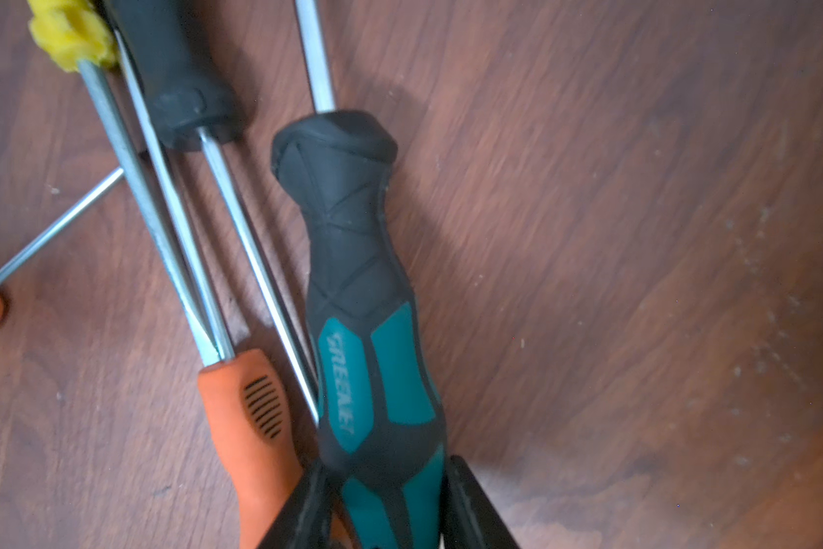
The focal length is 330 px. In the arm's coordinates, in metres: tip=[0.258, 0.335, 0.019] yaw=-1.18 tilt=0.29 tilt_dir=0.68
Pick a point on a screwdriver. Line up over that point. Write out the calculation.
Screwdriver: at (383, 439)
Going straight down, the gripper lands at: (391, 478)
Error right in the image ≈ -0.001 m
Error up in the image ≈ 0.023 m
Image right, in the arm's axes = (cos(yaw), sin(yaw)) = (cos(-1.18), sin(-1.18)) = (0.381, -0.925)
Image up, in the arm's axes = (-sin(yaw), cos(yaw)) = (0.925, 0.381)
Move = error right × image right + error up × image up = -0.001 × (0.381, -0.925) + 0.023 × (0.925, 0.381) = (0.021, 0.010) m
Target = tip + move = (0.258, 0.335) + (0.021, 0.010) = (0.279, 0.345) m
Distance to move = √(0.021² + 0.010²) = 0.023 m
Lined up before moving (within 0.02 m)? 0.023 ≥ 0.02, so no
